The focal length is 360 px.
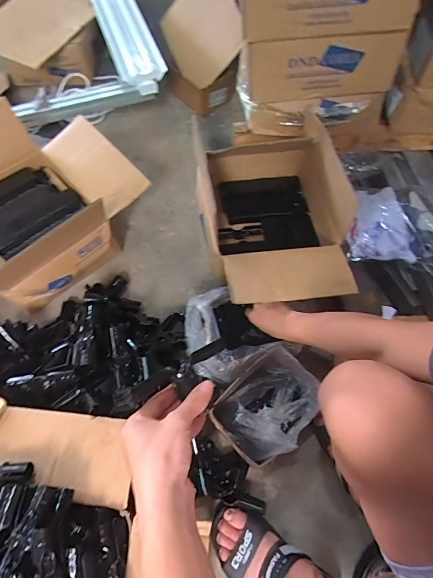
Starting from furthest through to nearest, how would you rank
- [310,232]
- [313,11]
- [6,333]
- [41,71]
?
[41,71] → [310,232] → [6,333] → [313,11]

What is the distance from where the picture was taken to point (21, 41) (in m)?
1.10

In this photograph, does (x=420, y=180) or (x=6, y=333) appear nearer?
(x=6, y=333)

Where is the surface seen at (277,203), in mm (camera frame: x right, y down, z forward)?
(165, -229, 971)

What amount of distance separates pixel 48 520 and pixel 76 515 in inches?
2.63

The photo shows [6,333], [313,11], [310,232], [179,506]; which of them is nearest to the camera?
[179,506]

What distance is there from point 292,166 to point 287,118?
14.8cm

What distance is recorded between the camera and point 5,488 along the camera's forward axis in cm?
55.1

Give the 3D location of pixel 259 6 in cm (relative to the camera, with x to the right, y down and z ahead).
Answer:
(7.0, -46.0, 58.6)

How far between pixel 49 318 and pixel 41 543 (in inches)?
19.80

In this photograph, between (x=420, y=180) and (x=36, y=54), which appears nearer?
(x=420, y=180)

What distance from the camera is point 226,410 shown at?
736mm

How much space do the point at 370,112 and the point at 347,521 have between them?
0.87m

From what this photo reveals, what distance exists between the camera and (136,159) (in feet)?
3.62

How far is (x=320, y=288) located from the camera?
73.7 centimetres

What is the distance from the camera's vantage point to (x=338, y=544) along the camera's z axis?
664 millimetres

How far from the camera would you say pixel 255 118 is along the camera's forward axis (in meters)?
0.87

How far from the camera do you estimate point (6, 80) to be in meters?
1.10

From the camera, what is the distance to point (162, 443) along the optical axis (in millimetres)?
324

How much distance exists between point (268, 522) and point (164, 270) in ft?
1.95

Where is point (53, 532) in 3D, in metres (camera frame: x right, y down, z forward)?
(-0.226, 0.338, 0.500)

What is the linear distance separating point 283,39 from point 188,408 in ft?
2.28

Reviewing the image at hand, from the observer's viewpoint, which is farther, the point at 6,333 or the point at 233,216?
the point at 233,216
